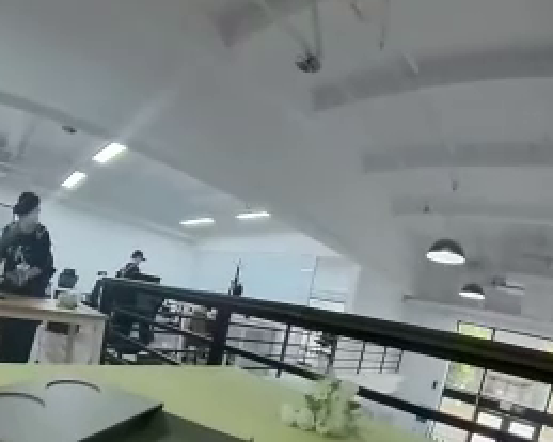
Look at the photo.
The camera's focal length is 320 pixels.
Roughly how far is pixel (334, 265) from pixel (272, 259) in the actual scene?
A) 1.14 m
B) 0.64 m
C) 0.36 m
A)
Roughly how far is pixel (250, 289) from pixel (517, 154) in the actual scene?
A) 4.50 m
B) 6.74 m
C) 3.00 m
A)
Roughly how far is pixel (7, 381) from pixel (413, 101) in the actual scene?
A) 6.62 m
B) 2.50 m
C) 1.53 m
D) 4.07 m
D)
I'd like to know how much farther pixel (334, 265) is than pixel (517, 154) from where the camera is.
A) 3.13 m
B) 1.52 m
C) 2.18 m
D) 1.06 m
C)
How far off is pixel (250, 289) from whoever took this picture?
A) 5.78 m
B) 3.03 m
A)
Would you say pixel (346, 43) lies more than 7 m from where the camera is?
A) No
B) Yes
A)
